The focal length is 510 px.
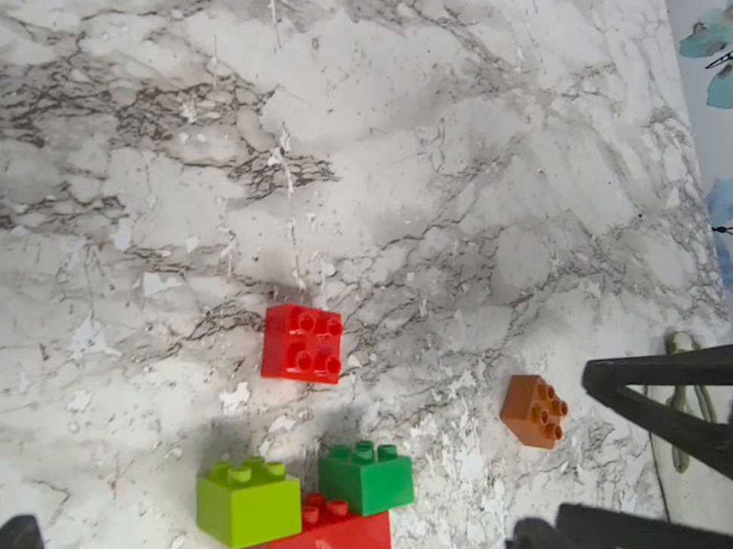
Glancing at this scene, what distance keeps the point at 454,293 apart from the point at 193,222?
0.18 metres

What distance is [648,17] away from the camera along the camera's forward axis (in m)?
0.64

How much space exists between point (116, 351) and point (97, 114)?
0.309ft

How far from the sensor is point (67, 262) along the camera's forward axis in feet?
0.59

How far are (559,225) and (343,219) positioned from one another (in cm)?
22.1

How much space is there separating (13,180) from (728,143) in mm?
808

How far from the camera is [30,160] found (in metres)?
0.18

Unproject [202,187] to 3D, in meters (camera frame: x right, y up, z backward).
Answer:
(-0.077, 0.038, -0.226)

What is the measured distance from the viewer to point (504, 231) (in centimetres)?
38.4

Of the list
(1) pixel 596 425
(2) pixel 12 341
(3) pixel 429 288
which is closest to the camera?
(2) pixel 12 341

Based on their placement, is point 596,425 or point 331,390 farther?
point 596,425

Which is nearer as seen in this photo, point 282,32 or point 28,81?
point 28,81

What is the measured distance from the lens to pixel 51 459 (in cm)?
17.0

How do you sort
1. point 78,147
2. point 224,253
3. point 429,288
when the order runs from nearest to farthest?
1. point 78,147
2. point 224,253
3. point 429,288

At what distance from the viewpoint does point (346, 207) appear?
0.935 feet

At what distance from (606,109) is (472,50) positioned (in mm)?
200

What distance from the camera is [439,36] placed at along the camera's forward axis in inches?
14.44

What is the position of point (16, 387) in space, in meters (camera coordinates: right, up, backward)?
(-0.126, -0.039, -0.165)

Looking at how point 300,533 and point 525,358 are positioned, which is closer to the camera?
point 300,533

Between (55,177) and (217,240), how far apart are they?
74mm

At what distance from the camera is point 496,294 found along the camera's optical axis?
1.200ft

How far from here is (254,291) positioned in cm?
23.8

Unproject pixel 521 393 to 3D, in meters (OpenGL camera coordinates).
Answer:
(0.094, -0.070, -0.352)
